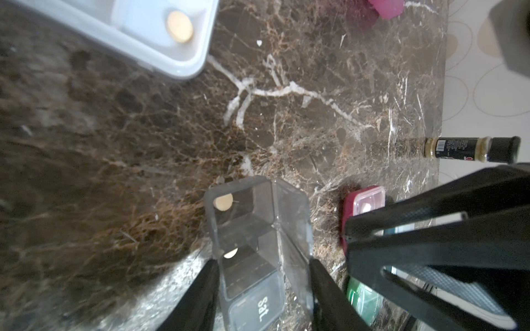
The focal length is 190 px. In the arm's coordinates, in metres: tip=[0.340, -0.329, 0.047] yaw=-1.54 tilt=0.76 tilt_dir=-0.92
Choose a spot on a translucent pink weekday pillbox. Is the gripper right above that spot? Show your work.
Translucent pink weekday pillbox: pixel (363, 200)
Spot straight below the gripper: (231, 245)
Offset right in the image ≈ 0.136 m
Offset up in the image ≈ 0.012 m
Image right, in the arm's axes = (cos(yaw), sin(yaw)) = (cos(-1.54), sin(-1.54)) = (0.031, -1.000)
Image up, in the arm's axes = (-sin(yaw), cos(yaw)) = (1.000, 0.031)
Move = offset right · image right + offset up · image up = 0.136 · (0.031, -1.000) + 0.012 · (1.000, 0.031) = (0.016, -0.136) m
Target = tip + move = (0.340, -0.329) + (0.016, -0.136) = (0.356, -0.465) m
Distance to move = √(0.016² + (-0.136)²) = 0.137 m
Lined up (within 0.02 m)? 0.137 ≥ 0.02, so no
